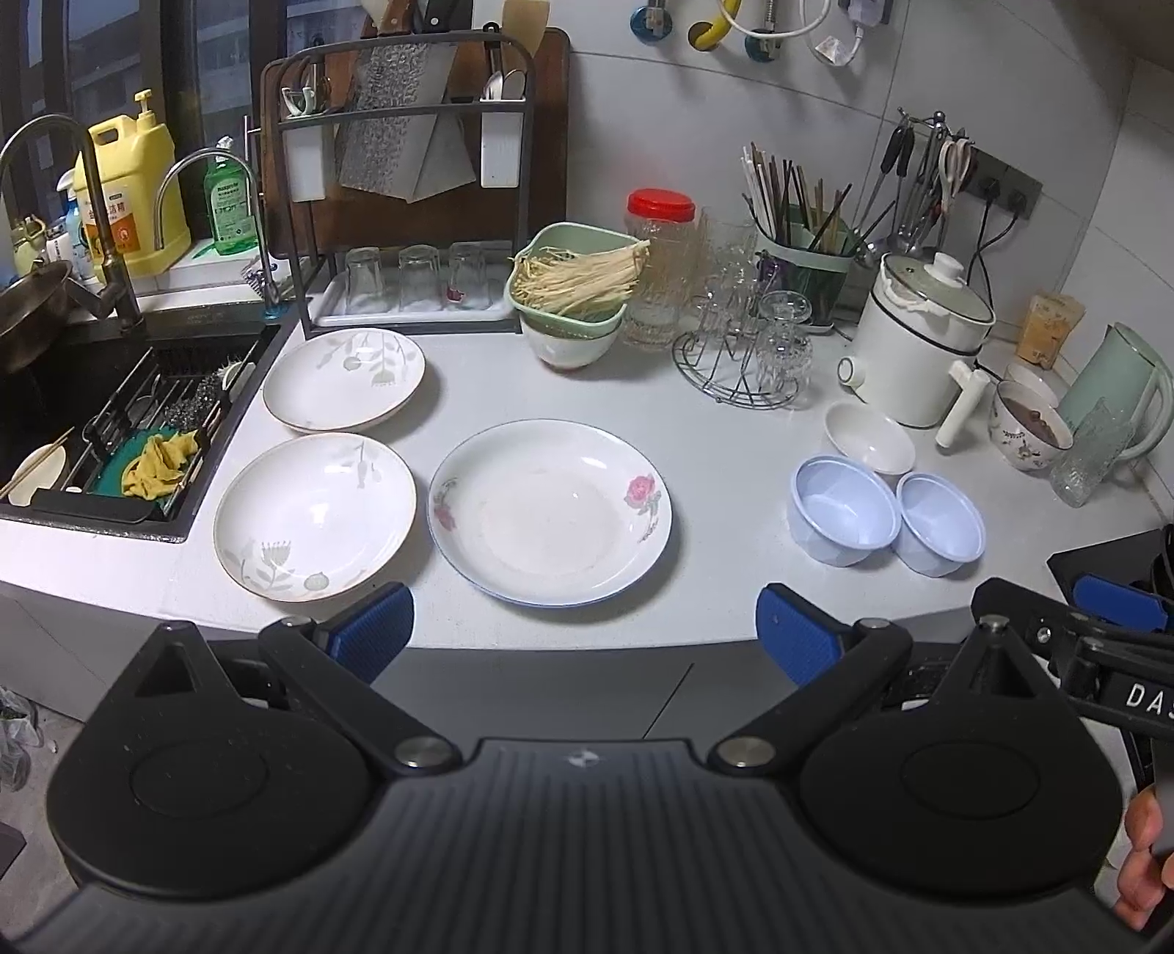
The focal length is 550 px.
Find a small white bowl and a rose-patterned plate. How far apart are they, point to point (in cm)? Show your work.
Small white bowl: at (869, 438), depth ≈ 59.2 cm
Rose-patterned plate: at (551, 509), depth ≈ 48.4 cm
Gap across the image ≈ 37.1 cm
Depth gap = 59.2 − 48.4 = 10.8 cm
Total distance = √(gap across the image² + depth gap²) = √(37.1² + 10.8²) = 38.6 cm
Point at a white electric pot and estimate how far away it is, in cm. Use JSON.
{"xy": [916, 344], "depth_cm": 57.4}
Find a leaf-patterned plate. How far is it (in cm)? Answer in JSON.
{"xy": [316, 517], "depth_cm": 45.0}
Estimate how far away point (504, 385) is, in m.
0.615
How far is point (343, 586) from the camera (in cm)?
39.1
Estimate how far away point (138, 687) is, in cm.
6.3
